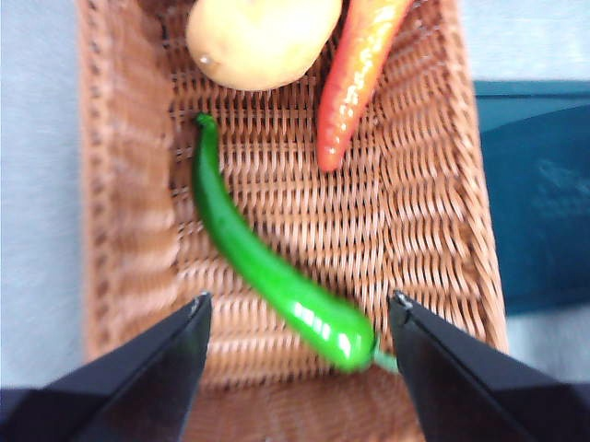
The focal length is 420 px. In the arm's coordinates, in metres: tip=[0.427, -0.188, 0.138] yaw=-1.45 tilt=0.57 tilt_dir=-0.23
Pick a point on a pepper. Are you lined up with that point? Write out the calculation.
Pepper: at (268, 277)
Where the gripper would land: (265, 302)
Error right in the picture ≈ 0.000 m
Error up in the picture ≈ 0.012 m
Picture right, in the arm's axes = (cos(yaw), sin(yaw)) = (cos(-1.45), sin(-1.45)) = (0.121, -0.993)
Picture up, in the arm's axes = (-sin(yaw), cos(yaw)) = (0.993, 0.121)
Move = error right × picture right + error up × picture up = 0.000 × (0.121, -0.993) + 0.012 × (0.993, 0.121) = (0.012, 0.001) m
Goal = tip + move = (0.427, -0.188) + (0.012, 0.001) = (0.439, -0.187) m
Length of the move = √(0.012² + 0.001²) = 0.012 m
Lined up (within 0.02 m)? 0.012 < 0.02, so yes
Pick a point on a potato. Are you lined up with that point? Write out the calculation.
Potato: at (260, 39)
Where the gripper would land: (265, 302)
Error right in the picture ≈ -0.008 m
Error up in the picture ≈ 0.126 m
Picture right, in the arm's axes = (cos(yaw), sin(yaw)) = (cos(-1.45), sin(-1.45)) = (0.121, -0.993)
Picture up, in the arm's axes = (-sin(yaw), cos(yaw)) = (0.993, 0.121)
Move = error right × picture right + error up × picture up = -0.008 × (0.121, -0.993) + 0.126 × (0.993, 0.121) = (0.124, 0.023) m
Goal = tip + move = (0.427, -0.188) + (0.124, 0.023) = (0.551, -0.165) m
Length of the move = √(0.124² + 0.023²) = 0.126 m
Lined up (within 0.02 m)? 0.126 ≥ 0.02, so no
